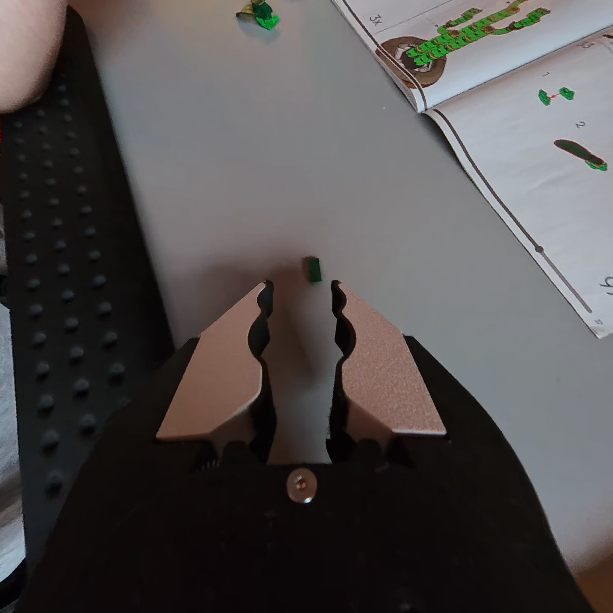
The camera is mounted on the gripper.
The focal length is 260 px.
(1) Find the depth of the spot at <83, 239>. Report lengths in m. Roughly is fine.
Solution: Its depth is about 0.19 m.
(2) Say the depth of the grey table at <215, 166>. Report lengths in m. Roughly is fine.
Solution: About 0.22 m.
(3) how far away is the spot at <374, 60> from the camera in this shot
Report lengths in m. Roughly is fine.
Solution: The camera is 0.22 m from the spot at <374, 60>.
